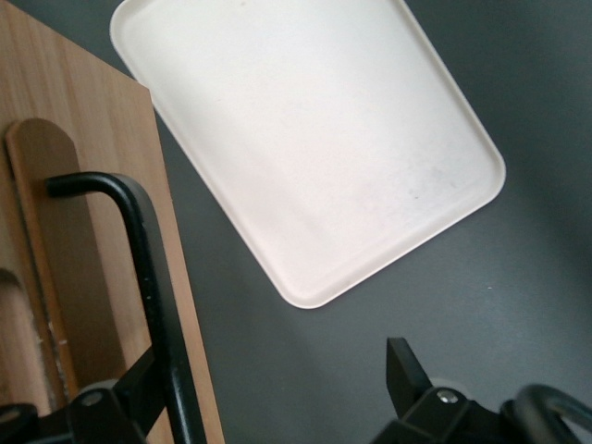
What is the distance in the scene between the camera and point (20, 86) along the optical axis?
138 mm

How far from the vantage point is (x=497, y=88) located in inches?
14.16

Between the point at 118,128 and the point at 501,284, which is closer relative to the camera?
the point at 118,128

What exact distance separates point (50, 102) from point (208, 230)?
255 millimetres

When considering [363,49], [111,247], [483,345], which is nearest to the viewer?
[111,247]

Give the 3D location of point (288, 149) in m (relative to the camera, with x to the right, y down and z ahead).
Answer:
(-0.013, -0.078, 0.381)

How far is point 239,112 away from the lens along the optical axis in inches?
14.96

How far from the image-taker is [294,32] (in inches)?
14.48

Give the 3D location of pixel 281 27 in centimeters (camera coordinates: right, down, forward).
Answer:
(-1.9, -20.3, 36.8)

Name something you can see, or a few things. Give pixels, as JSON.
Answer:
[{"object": "black wire handle", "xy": [152, 278]}]

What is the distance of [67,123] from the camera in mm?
159

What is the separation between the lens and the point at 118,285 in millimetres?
166

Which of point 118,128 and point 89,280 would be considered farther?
point 118,128

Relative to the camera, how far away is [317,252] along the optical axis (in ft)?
1.28

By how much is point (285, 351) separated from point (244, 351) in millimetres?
48

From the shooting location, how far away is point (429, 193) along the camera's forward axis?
37.6 cm

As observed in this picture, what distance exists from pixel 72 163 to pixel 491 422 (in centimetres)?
17.4

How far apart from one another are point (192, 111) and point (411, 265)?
0.949 feet
